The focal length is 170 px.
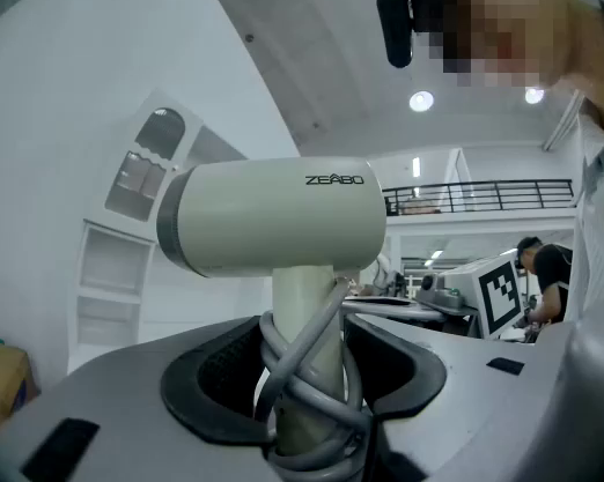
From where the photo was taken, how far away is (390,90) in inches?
129.80

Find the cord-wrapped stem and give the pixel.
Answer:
[308,386]

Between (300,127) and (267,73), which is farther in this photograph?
(300,127)

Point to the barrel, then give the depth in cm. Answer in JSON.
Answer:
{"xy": [274, 213], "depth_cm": 7.5}

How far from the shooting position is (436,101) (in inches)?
116.14

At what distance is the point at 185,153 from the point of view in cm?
67.7

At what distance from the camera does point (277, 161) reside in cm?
8.6

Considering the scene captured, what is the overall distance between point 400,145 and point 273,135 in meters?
4.311

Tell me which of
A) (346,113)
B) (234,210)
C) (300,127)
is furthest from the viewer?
(300,127)

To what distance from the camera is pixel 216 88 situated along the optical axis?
99.7cm

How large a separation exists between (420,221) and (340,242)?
4.549 m

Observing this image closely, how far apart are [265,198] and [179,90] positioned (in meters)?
1.415

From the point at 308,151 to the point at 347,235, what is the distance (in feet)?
19.891

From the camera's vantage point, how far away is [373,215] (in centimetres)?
7.6

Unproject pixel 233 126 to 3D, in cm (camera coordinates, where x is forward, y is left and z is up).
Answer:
(116.9, 54.3, 90.2)

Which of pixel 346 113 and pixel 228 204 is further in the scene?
pixel 346 113

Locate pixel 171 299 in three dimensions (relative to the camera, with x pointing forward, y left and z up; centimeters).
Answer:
(85.0, 74.6, -34.9)

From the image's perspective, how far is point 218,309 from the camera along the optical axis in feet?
3.632

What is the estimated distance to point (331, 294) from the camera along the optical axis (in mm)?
80
